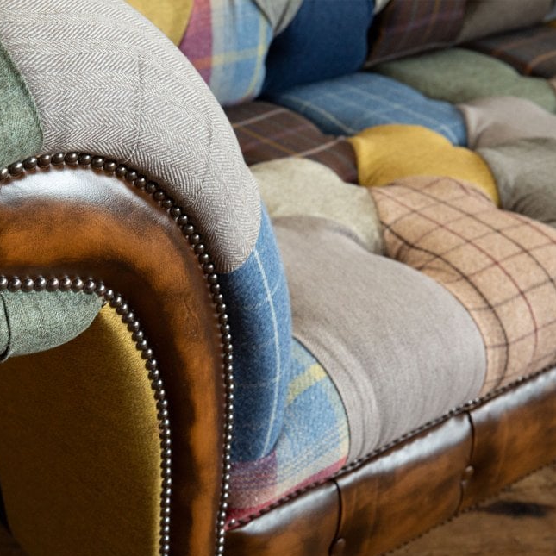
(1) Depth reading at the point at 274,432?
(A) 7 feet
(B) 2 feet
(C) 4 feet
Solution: (C)
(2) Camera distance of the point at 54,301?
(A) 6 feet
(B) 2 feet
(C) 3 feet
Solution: (C)
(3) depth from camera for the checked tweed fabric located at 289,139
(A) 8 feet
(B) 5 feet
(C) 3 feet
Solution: (B)
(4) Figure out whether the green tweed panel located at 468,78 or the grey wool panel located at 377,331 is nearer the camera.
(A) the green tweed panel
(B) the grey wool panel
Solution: (B)
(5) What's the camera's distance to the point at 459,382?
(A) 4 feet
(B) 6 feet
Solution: (A)
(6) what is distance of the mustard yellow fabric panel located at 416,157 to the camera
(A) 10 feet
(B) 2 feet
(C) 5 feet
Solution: (C)
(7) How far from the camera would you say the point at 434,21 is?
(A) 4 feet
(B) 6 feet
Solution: (B)
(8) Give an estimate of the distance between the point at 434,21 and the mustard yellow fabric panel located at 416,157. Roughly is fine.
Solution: 1 foot
